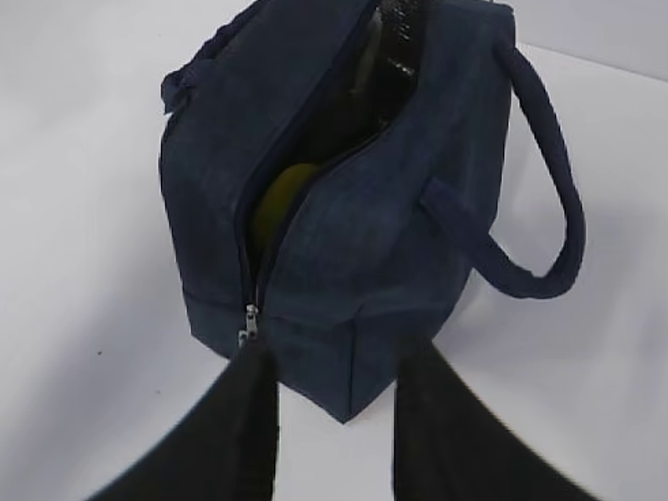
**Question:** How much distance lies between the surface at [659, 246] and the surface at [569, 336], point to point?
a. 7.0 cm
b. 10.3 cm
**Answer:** b

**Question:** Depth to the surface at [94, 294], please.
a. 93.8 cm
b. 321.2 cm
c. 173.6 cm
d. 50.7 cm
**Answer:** d

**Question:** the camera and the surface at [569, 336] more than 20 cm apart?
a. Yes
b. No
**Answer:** a

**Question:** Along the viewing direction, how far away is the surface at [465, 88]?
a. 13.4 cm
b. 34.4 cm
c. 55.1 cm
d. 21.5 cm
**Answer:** b

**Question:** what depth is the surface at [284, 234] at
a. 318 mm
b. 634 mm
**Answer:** a

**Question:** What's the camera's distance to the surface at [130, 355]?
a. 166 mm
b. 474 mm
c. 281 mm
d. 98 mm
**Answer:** b

